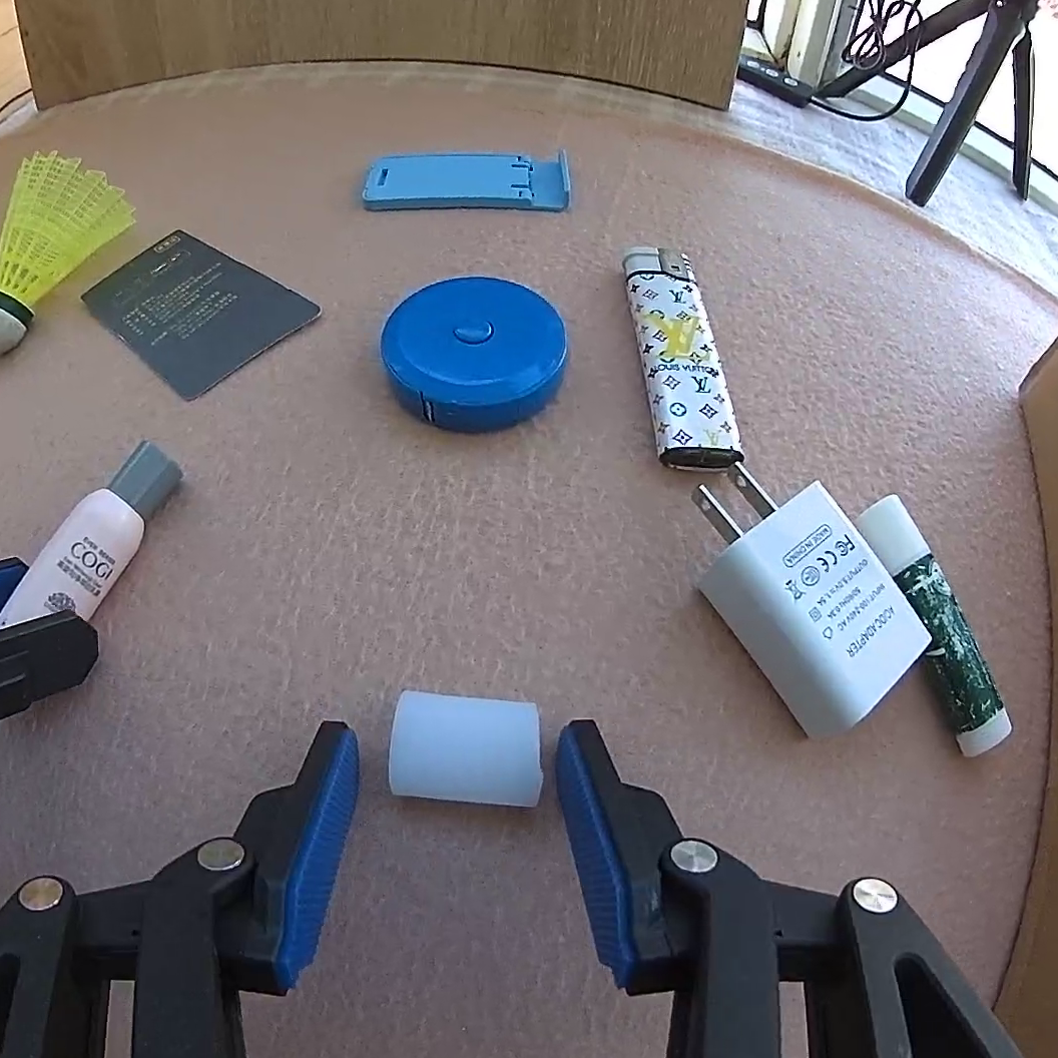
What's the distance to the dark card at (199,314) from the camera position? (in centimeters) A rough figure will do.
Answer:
The depth is 18 cm.
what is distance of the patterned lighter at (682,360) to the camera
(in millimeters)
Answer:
Approximately 152 mm.
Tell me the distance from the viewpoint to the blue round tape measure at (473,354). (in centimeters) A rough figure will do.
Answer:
Close to 15 cm.
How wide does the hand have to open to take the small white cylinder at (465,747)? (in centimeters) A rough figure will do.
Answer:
It measures about 3 cm.
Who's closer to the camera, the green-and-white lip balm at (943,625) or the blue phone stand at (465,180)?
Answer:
Closer: the green-and-white lip balm
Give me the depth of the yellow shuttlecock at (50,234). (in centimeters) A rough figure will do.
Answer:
Maybe 17 cm.
